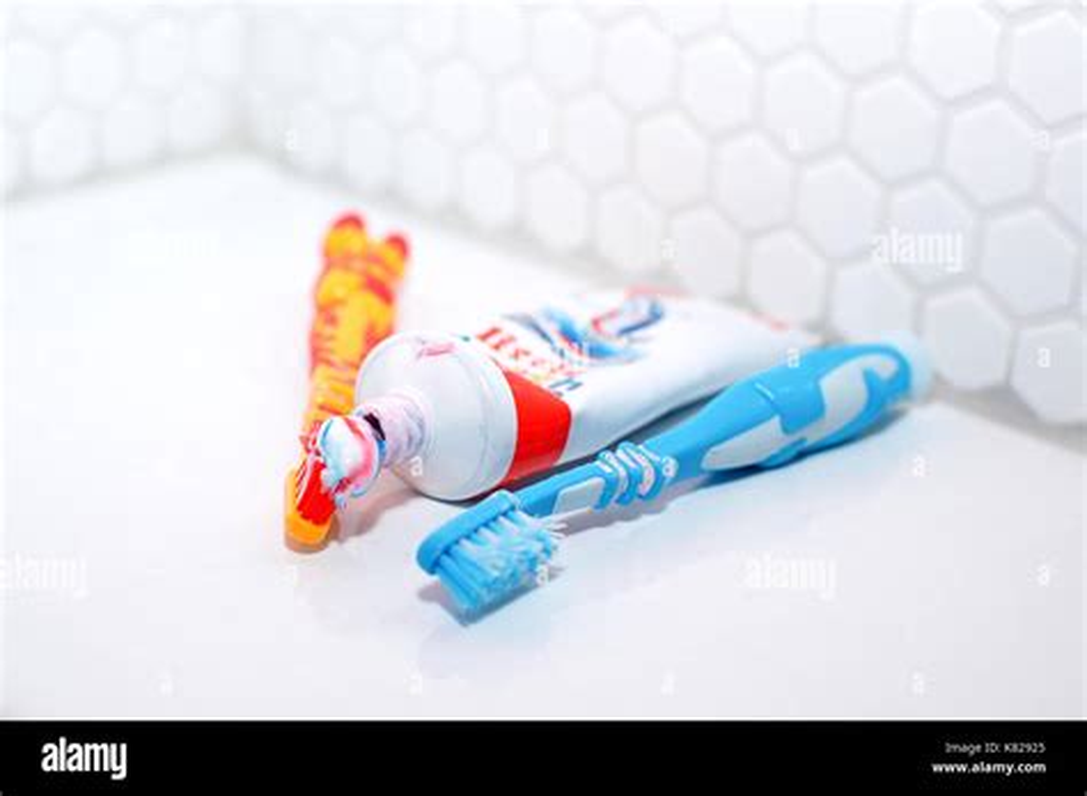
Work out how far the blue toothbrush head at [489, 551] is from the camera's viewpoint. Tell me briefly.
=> 21.9 inches or so.
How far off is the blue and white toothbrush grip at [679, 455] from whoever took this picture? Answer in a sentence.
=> Its depth is about 23.7 inches.
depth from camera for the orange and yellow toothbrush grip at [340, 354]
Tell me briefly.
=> 25.3 inches.
